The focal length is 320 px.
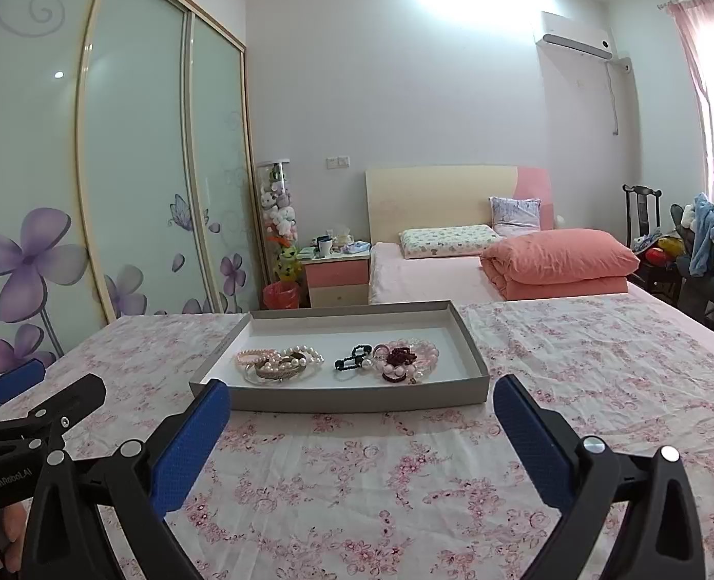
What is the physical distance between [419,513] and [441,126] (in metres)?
2.455

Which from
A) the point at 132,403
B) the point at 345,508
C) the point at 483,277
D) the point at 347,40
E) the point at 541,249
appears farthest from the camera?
the point at 347,40

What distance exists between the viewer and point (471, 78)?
1.954m

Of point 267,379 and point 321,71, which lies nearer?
point 267,379

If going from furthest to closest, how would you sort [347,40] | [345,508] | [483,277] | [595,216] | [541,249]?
[595,216], [347,40], [483,277], [541,249], [345,508]

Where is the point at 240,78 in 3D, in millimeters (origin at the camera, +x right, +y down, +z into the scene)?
(-930, -1677, 1982)

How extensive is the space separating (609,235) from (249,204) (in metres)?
2.364

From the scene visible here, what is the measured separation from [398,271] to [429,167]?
96.2cm

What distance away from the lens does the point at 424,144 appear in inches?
85.39

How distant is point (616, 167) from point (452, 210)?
1778 millimetres

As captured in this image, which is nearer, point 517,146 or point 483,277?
point 483,277

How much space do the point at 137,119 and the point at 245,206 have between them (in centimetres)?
122.0

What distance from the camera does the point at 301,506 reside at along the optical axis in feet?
0.660

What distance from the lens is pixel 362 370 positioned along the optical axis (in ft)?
1.241

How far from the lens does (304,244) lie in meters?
2.473

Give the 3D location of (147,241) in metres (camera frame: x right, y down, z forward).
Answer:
(-0.938, -0.215, 1.179)

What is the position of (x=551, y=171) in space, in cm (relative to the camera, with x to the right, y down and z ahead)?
(160.5, -98.4, 212.8)

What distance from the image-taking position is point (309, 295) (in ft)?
7.713

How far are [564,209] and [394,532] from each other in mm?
2809

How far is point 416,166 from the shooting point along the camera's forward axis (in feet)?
7.302

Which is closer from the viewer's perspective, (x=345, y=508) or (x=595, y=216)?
(x=345, y=508)

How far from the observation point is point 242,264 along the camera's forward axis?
213.0 centimetres

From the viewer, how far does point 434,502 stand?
19.4 centimetres
